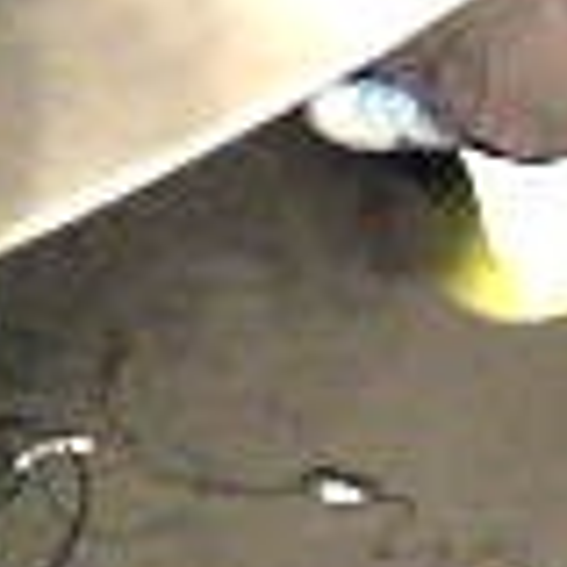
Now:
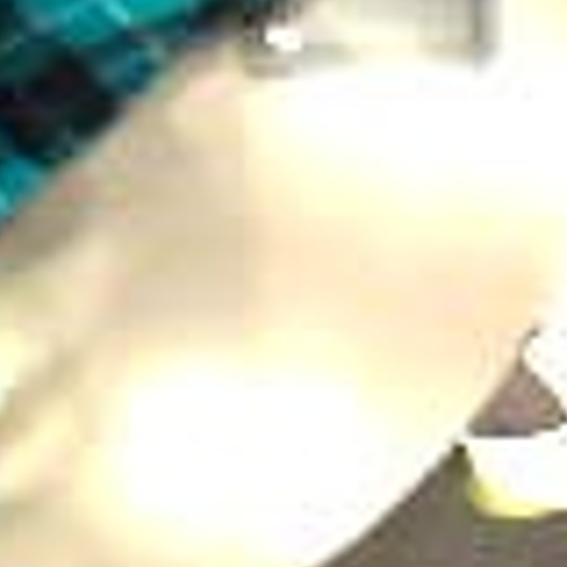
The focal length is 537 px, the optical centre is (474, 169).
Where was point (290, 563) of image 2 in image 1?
[260, 89]
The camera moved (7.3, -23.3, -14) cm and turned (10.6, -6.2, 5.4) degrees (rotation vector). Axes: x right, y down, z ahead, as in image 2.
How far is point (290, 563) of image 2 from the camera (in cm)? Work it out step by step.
Same point in image 1: (260, 89)
Lens distortion: too large to triangulate
Depth ≈ 27.4 cm
